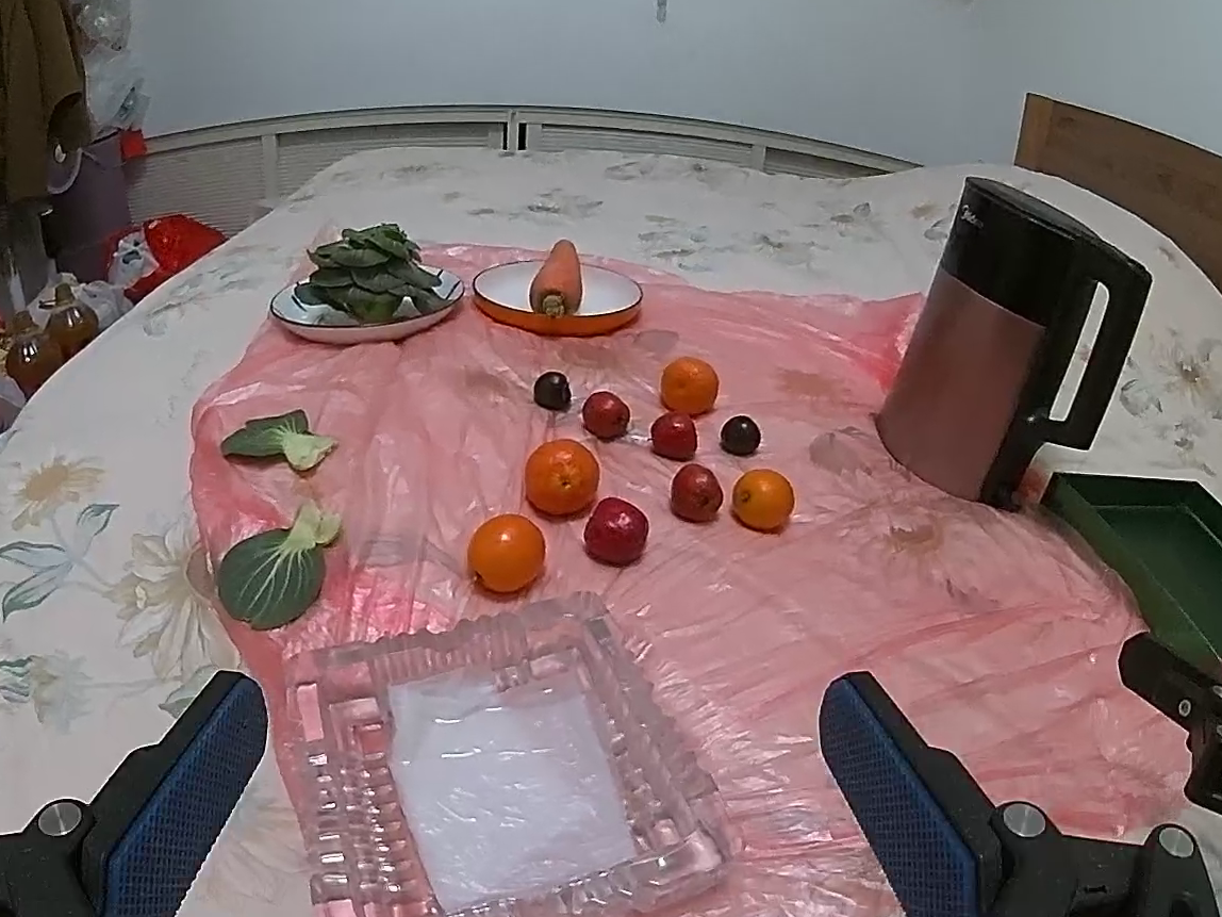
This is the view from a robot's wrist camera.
Input: With respect to the carrot, does the red apple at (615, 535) appear down or up in the frame?
Output: Down.
Input: With respect to the image's vertical axis, is the carrot displaced down or up from the small orange at (562, 473)?
Output: Up.
Input: Which way does the carrot need to move relative to the camera to reach the red apple, farther or closer?
Output: Closer.
Input: Is the width of the small orange at (562, 473) shorter than 1 in? Return a boolean.
Output: False
